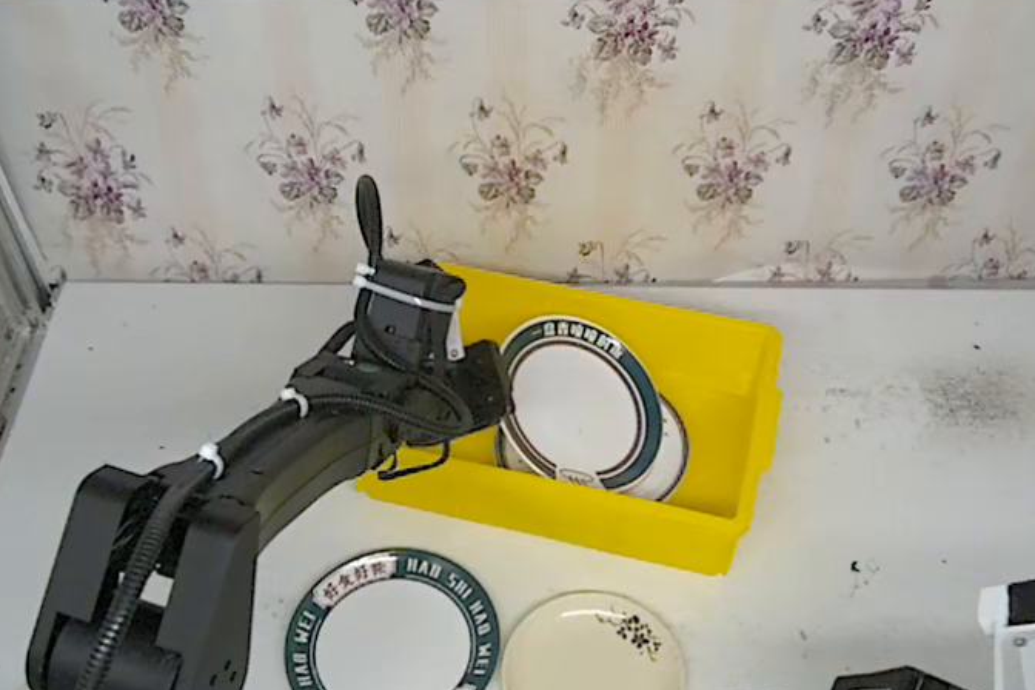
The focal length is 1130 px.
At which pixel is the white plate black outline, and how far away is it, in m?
(664, 476), 1.037 m
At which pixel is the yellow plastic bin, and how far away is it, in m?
(727, 371), 1.116 m
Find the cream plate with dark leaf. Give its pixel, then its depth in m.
(590, 675), 0.927 m
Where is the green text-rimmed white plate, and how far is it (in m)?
(388, 646), 0.961 m
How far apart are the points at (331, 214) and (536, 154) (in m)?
0.23
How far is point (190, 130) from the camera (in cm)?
115.5
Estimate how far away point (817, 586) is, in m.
1.02
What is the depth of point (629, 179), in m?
1.20
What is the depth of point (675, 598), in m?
0.99
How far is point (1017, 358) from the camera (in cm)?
119.8
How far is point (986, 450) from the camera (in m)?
1.12
